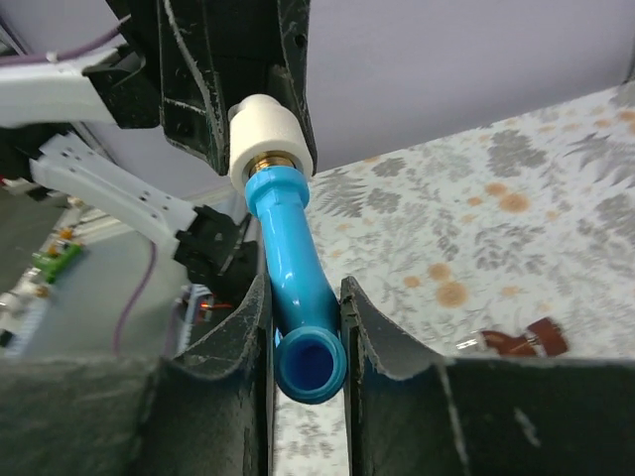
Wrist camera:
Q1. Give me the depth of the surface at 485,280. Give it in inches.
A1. 19.3 inches

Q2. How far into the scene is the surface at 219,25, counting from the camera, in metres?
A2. 0.217 metres

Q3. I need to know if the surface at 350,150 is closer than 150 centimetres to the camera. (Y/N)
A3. Y

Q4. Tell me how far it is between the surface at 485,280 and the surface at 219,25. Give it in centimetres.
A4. 42.1 centimetres

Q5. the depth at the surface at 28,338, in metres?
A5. 0.706 metres

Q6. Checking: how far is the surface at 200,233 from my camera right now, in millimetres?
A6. 508 millimetres

